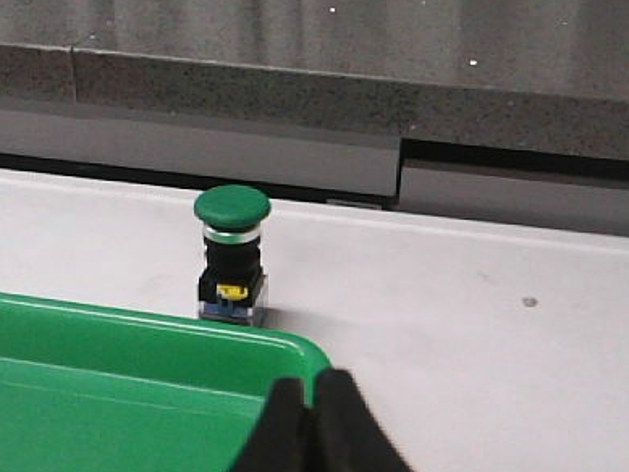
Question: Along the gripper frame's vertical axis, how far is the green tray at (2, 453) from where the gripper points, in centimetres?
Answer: Down by 14.5 cm.

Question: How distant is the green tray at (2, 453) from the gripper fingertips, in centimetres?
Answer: About 27.2 cm.

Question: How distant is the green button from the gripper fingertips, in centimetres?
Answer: About 28.0 cm.

